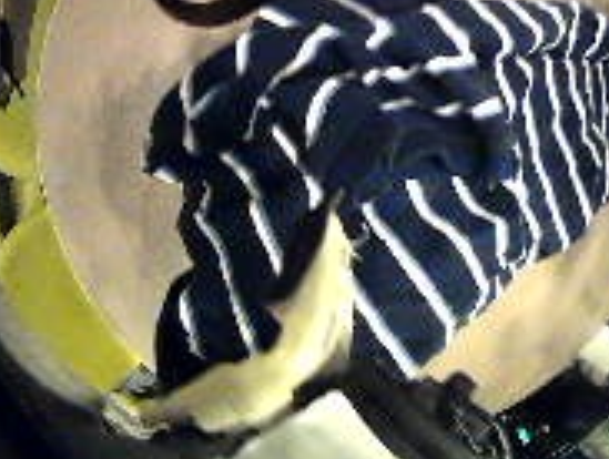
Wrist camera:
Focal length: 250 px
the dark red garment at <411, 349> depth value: no dark red garment in this image
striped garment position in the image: <410, 181>
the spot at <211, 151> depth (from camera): 11.6cm
